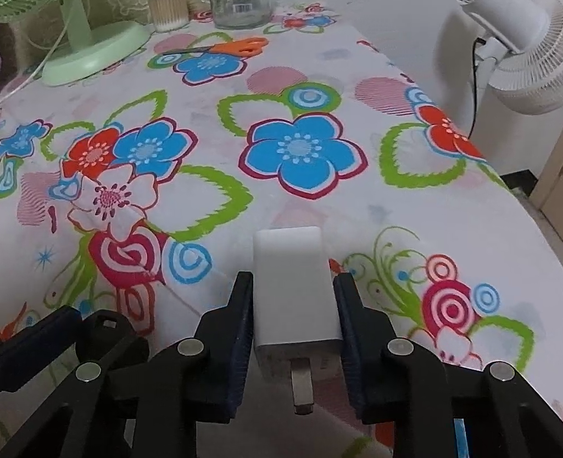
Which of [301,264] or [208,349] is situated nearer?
[208,349]

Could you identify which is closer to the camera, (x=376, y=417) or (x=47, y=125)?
(x=376, y=417)

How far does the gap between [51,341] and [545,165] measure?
52.86 inches

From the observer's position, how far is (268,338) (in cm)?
9.3

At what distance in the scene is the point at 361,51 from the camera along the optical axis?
30.8 centimetres

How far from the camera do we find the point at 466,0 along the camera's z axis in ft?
1.283

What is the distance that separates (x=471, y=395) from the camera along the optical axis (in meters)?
0.063

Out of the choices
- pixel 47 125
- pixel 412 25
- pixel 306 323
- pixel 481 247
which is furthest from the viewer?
pixel 412 25

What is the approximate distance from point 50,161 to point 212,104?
149 mm

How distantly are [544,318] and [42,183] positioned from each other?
34.2cm

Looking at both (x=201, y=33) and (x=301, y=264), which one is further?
(x=201, y=33)

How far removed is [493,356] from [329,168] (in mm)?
141

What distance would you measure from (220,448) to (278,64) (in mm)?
306

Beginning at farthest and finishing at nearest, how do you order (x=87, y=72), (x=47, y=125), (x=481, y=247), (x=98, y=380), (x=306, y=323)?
(x=87, y=72) > (x=47, y=125) > (x=481, y=247) > (x=306, y=323) > (x=98, y=380)

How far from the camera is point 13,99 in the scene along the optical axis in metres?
0.340

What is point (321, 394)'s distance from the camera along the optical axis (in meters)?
0.125

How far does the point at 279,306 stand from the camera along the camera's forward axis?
0.100 metres

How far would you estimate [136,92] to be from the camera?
0.949 feet

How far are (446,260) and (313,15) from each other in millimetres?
386

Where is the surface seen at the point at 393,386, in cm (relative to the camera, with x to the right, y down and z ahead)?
(2.5, 3.7, 7.0)

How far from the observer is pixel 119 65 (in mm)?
343

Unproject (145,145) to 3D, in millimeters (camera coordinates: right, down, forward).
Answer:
(-101, -60, 231)

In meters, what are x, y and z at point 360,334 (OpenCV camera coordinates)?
(0.021, 0.028, 0.085)
